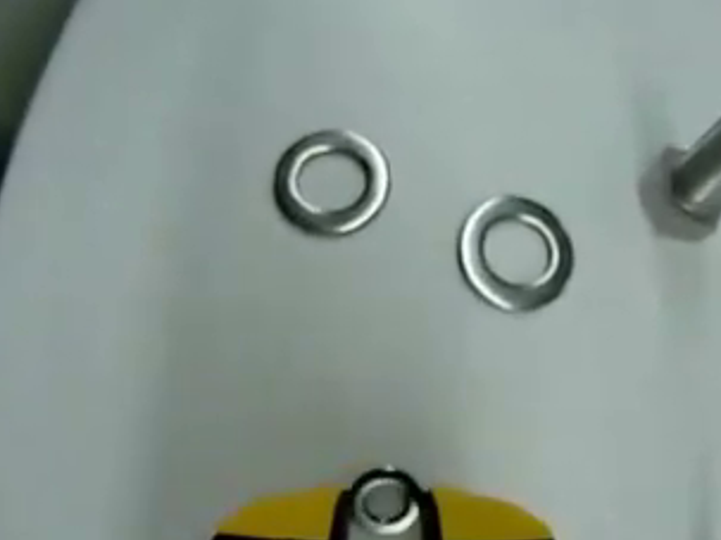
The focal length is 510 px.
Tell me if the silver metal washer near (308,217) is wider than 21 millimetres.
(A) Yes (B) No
A
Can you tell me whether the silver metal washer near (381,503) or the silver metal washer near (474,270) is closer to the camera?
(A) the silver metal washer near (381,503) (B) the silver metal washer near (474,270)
A
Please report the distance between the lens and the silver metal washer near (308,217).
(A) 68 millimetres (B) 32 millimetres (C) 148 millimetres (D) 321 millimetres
C
